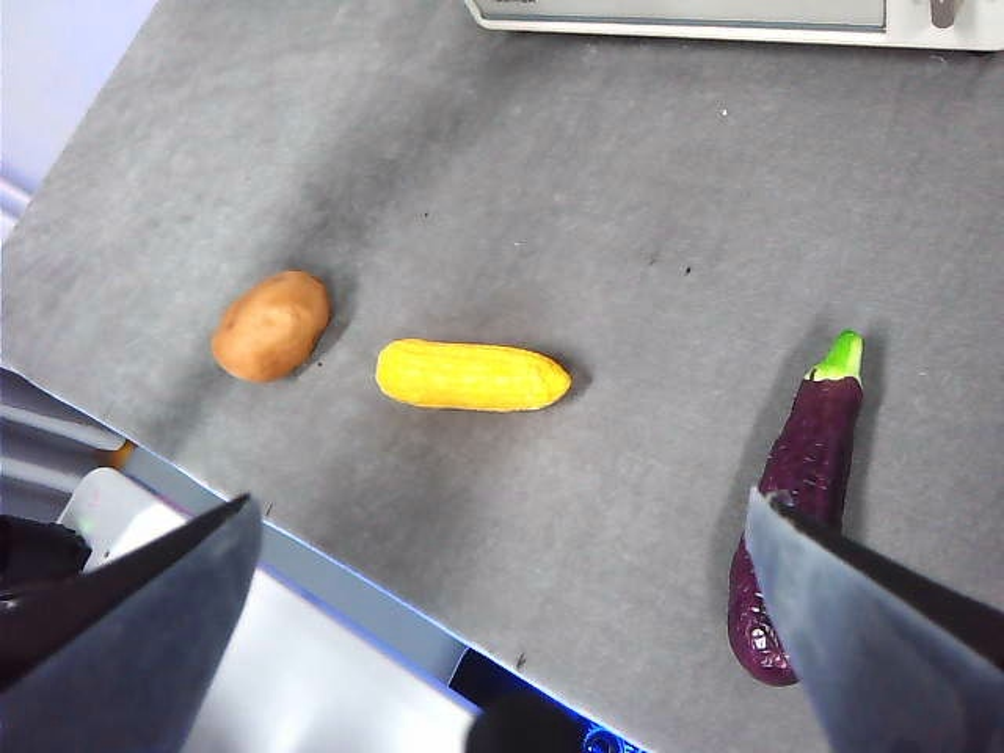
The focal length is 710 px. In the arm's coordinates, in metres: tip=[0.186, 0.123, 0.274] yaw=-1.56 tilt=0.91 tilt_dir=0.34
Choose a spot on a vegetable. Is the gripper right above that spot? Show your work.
Vegetable: pixel (810, 454)
Where the gripper would land: (709, 652)
Error right in the picture ≈ 0.062 m
Error up in the picture ≈ 0.083 m
Picture right, in the arm's axes = (cos(yaw), sin(yaw)) = (cos(-1.56), sin(-1.56)) = (0.011, -1.000)
Picture up, in the arm's axes = (-sin(yaw), cos(yaw)) = (1.000, 0.011)
Move = error right × picture right + error up × picture up = 0.062 × (0.011, -1.000) + 0.083 × (1.000, 0.011) = (0.084, -0.061) m
Target = tip + move = (0.186, 0.123) + (0.084, -0.061) = (0.270, 0.062) m
Length of the move = √(0.084² + (-0.061)²) = 0.104 m
Lined up (within 0.02 m)? 0.104 ≥ 0.02, so no
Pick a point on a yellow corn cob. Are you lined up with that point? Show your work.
Yellow corn cob: pixel (419, 372)
Where the gripper would land: (709, 652)
Error right in the picture ≈ -0.151 m
Error up in the picture ≈ 0.163 m
Picture right, in the arm's axes = (cos(yaw), sin(yaw)) = (cos(-1.56), sin(-1.56)) = (0.011, -1.000)
Picture up, in the arm's axes = (-sin(yaw), cos(yaw)) = (1.000, 0.011)
Move = error right × picture right + error up × picture up = -0.151 × (0.011, -1.000) + 0.163 × (1.000, 0.011) = (0.161, 0.153) m
Target = tip + move = (0.186, 0.123) + (0.161, 0.153) = (0.347, 0.276) m
Length of the move = √(0.161² + 0.153²) = 0.222 m
Lined up (within 0.02 m)? 0.222 ≥ 0.02, so no
